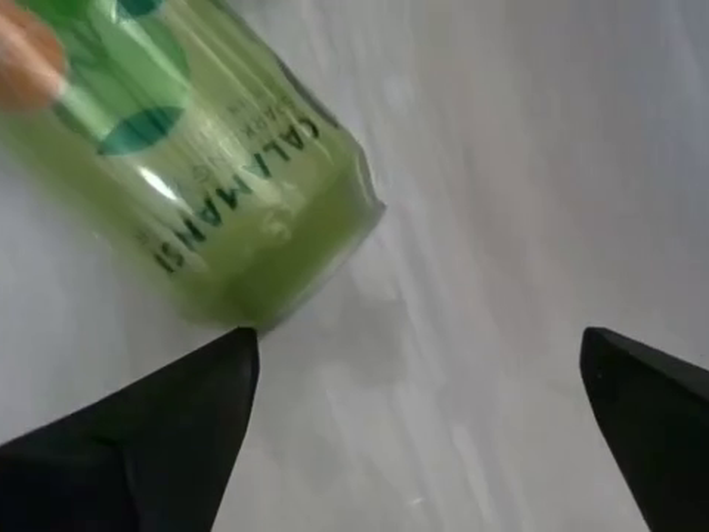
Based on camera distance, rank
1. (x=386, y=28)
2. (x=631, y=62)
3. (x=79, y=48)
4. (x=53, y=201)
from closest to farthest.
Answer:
(x=79, y=48), (x=53, y=201), (x=386, y=28), (x=631, y=62)

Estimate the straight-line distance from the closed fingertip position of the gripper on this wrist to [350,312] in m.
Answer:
0.065

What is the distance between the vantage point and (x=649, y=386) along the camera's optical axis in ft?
0.262

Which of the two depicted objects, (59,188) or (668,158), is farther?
(668,158)

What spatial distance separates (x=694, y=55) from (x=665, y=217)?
76 mm

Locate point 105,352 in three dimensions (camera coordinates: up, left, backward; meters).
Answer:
(-0.027, 0.078, -0.155)

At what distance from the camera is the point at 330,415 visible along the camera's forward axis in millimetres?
169

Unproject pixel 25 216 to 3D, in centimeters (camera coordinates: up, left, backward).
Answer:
(1.5, 10.0, -15.0)

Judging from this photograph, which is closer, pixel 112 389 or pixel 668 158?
pixel 112 389

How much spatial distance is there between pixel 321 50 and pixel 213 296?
10.8 cm

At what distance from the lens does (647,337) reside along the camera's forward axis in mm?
199

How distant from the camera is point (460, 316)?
0.180 m

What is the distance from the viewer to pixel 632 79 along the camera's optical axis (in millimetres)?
199

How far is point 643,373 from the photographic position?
0.266 feet

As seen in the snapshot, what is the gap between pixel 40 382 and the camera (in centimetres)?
15.1

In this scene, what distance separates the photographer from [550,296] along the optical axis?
7.43 inches

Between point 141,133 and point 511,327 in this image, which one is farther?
point 511,327

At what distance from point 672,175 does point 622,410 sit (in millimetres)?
160

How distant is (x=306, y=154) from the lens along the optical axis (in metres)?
0.098

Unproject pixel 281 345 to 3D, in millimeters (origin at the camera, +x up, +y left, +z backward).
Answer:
(-27, 25, -166)

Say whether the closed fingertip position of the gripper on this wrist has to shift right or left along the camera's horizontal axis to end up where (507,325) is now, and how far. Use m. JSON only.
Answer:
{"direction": "right", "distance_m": 0.043}

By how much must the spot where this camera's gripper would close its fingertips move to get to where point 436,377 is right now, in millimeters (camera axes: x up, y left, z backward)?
(-23, -14, -70)

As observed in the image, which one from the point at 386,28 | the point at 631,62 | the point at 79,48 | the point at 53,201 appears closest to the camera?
the point at 79,48

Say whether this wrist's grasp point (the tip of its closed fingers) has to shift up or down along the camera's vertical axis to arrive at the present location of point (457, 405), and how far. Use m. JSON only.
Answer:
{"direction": "down", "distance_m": 0.034}

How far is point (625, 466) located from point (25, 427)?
164 millimetres

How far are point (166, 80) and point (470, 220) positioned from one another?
0.121 meters

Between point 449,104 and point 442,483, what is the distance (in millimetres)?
143
